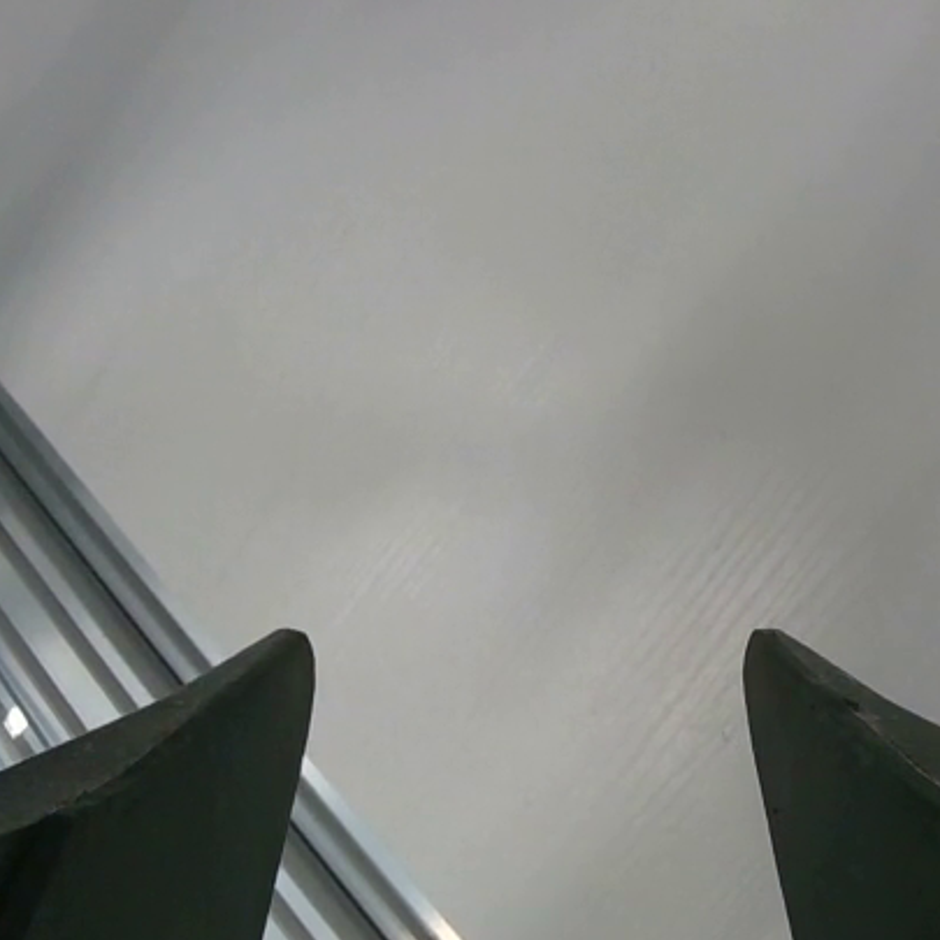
> Is the aluminium rail at a distance of less than 60 cm from the tips of the gripper fingers? Return a boolean.
True
